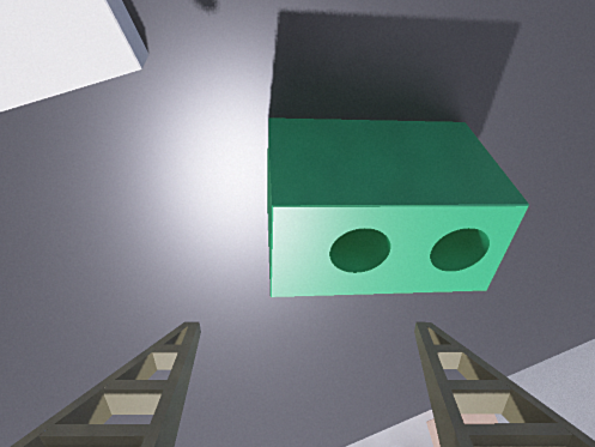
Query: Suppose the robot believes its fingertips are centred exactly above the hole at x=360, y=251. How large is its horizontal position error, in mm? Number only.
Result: 22
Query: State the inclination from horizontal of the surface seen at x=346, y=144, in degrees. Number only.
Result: 90
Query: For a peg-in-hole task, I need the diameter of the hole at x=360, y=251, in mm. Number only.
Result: 23
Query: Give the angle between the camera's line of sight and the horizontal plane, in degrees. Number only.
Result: 49
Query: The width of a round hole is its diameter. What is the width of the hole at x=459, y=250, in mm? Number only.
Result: 23
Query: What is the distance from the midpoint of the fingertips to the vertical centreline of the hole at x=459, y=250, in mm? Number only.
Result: 61
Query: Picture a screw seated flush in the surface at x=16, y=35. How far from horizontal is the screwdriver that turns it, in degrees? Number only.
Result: 90
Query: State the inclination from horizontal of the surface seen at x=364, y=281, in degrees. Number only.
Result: 0
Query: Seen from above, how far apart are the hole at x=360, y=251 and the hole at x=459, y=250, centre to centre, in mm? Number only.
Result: 38
